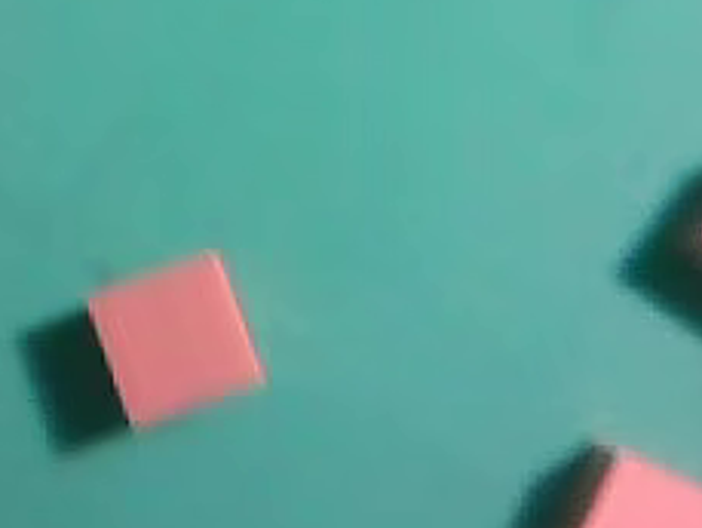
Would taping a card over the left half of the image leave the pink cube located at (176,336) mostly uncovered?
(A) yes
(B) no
(B)
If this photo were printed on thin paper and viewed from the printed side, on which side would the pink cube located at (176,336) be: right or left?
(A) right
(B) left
(B)
